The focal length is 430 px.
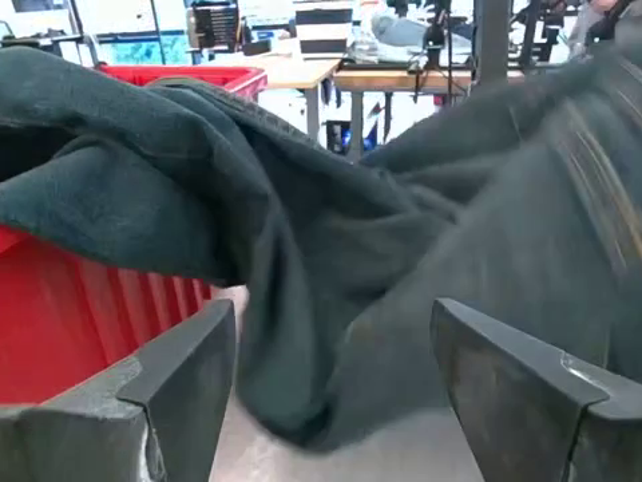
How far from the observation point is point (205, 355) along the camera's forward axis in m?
0.080

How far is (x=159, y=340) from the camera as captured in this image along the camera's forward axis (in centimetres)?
8.0

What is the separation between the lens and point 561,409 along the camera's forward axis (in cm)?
6.4

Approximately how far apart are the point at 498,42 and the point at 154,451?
665 mm

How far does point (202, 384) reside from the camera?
0.079m

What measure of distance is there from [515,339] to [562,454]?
23mm

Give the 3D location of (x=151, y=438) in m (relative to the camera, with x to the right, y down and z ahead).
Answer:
(-0.024, 0.028, 0.058)

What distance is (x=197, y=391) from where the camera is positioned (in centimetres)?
7.6

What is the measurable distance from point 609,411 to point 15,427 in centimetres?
6.7

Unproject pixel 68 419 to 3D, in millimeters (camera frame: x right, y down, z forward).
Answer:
(-25, 18, 40)

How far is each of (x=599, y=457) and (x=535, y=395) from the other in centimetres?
1.3

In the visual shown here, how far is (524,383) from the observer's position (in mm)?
71

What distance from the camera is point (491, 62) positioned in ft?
1.982

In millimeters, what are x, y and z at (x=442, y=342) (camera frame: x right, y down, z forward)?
(28, 23, 101)

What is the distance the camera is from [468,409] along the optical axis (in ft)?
0.292

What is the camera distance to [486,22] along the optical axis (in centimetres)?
58.9
